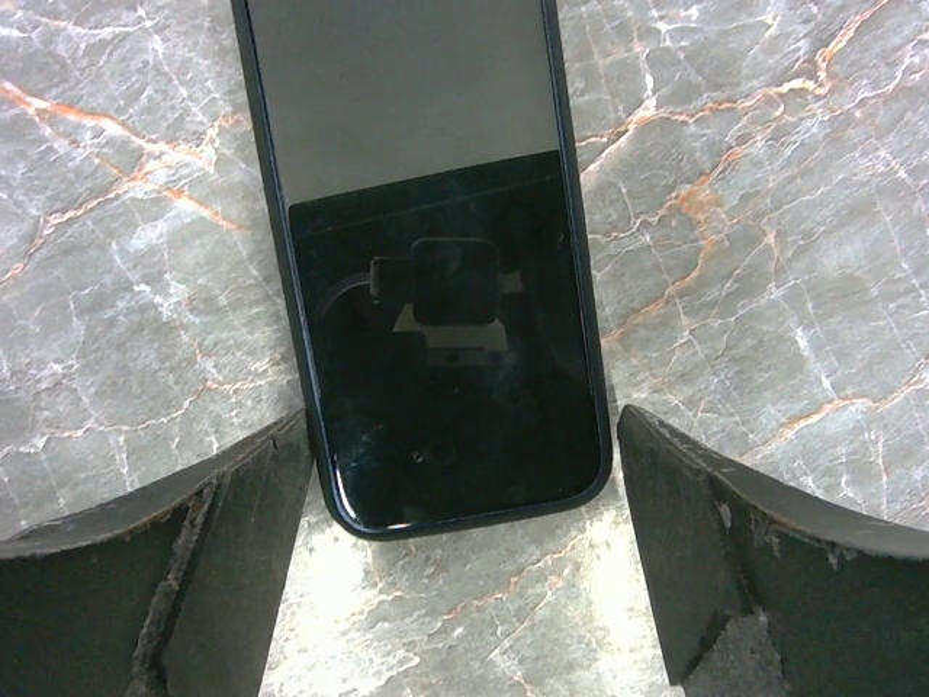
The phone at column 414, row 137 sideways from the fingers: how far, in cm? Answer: 1.3 cm to the left, roughly.
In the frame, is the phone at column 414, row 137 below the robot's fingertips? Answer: No.
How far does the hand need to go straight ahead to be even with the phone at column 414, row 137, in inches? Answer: About 2.2 in along the axis.
